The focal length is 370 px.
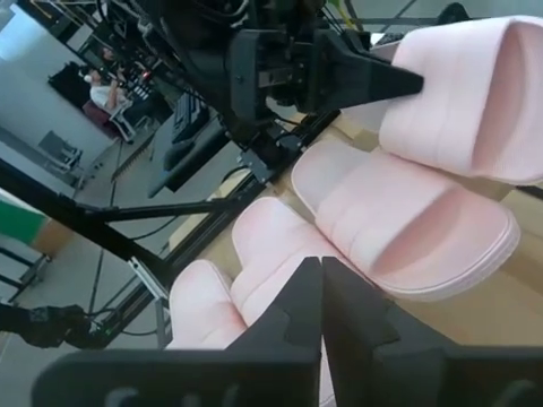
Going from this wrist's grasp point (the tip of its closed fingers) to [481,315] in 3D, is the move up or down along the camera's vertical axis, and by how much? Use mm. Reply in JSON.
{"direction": "down", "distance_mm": 95}

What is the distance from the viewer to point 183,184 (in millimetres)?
1155

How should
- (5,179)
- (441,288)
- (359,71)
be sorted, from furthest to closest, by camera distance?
(5,179) > (359,71) > (441,288)

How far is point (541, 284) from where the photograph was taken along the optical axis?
13.40 inches

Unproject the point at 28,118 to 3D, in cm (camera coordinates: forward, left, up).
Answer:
(549.8, 356.5, 125.7)

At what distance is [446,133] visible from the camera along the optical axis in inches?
9.26

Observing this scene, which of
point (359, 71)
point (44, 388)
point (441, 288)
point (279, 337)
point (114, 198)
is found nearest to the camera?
point (44, 388)

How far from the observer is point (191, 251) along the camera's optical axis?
834 millimetres

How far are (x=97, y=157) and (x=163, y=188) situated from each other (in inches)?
211.84

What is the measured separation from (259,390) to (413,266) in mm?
240

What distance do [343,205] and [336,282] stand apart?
0.22m

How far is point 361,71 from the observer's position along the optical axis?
0.836 feet

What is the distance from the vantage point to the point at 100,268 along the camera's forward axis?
142.42 inches

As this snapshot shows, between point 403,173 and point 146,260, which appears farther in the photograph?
point 146,260

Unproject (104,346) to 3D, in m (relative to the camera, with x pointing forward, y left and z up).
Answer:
(0.859, 0.387, -0.333)

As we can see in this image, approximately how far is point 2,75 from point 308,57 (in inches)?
253.46

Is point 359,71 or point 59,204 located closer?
point 359,71

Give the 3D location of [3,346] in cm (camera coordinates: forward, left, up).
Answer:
(416.8, 298.5, -160.0)

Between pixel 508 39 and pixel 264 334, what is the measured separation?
9.25 inches

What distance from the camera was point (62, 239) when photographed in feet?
16.73

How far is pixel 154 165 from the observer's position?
1.24 meters

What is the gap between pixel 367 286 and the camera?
0.08m

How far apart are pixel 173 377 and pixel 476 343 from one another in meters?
0.40

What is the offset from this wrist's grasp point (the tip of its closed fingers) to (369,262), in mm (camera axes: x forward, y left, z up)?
(152, -55, -24)

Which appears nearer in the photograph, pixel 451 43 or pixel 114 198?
pixel 451 43

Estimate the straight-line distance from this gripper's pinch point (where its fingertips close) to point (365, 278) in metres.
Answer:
0.18

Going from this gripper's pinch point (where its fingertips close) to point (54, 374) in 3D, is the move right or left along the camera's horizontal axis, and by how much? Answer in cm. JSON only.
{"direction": "left", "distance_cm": 3.6}
